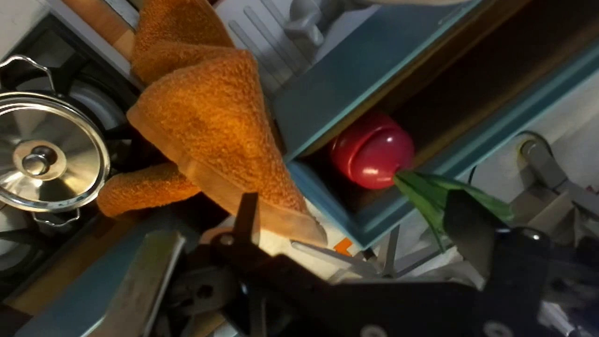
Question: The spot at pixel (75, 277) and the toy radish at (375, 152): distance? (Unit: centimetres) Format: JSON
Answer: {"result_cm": 35.0}

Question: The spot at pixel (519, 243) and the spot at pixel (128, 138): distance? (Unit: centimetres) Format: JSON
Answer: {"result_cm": 30.3}

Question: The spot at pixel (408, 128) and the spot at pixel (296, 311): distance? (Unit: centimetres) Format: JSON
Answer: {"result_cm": 20.1}

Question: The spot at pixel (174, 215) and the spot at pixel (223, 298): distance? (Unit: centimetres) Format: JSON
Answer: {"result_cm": 21.5}

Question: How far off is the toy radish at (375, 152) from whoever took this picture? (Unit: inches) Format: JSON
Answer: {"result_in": 8.4}

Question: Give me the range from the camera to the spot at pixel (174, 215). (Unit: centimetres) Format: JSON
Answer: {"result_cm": 30.0}

